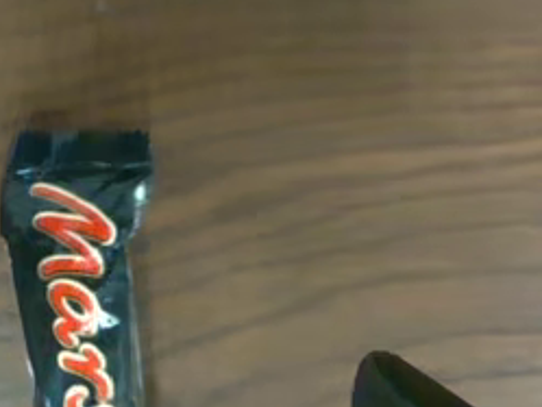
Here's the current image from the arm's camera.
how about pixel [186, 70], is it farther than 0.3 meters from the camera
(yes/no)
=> no
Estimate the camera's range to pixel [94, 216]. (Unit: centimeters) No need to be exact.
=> It's 14 centimeters away.
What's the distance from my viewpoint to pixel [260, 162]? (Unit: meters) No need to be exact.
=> 0.17 meters.
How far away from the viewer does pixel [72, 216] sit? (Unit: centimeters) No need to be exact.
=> That's 14 centimeters.
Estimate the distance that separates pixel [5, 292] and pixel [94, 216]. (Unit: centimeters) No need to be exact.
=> Looks like 3 centimeters.
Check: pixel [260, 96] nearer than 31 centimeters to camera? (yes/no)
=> yes
